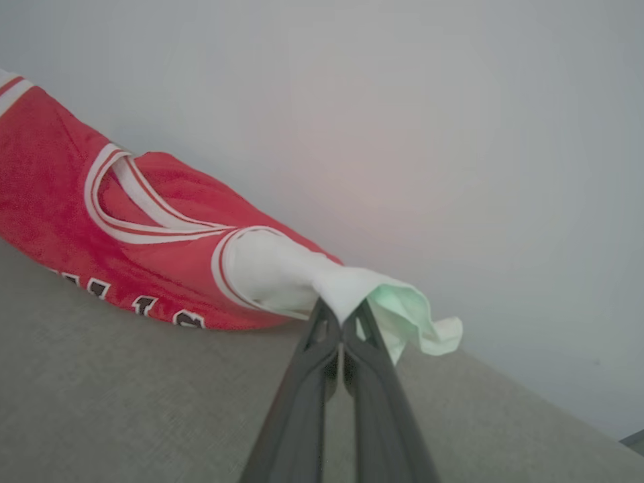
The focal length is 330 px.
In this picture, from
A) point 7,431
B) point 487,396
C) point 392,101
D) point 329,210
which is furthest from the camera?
point 329,210

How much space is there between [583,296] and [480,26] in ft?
0.965

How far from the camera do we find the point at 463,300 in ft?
1.387

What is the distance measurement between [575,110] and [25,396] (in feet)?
1.450

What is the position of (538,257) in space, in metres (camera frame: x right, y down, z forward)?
(0.234, 0.017, 0.349)

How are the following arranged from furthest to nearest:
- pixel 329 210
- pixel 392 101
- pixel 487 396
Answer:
pixel 329 210 > pixel 392 101 > pixel 487 396

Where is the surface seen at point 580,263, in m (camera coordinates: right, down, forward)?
(0.268, 0.023, 0.330)

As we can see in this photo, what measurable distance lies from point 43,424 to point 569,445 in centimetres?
34.6

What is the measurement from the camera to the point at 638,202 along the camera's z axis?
278mm

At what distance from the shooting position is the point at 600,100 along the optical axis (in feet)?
0.839

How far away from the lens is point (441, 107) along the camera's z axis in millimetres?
320

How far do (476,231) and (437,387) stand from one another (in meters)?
0.192

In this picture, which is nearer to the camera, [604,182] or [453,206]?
[604,182]

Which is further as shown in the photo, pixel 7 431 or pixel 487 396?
pixel 487 396

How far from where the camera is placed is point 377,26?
0.310 meters

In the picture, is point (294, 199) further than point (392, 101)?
Yes

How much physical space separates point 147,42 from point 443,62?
398 millimetres

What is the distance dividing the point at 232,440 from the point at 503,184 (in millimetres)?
322

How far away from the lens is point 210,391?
0.697ft

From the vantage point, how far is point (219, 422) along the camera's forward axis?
20.0 cm

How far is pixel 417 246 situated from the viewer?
0.416 meters

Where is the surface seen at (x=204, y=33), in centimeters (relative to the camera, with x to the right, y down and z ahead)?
(-14.4, -25.5, 40.7)

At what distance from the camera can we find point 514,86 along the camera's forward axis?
28.1 centimetres
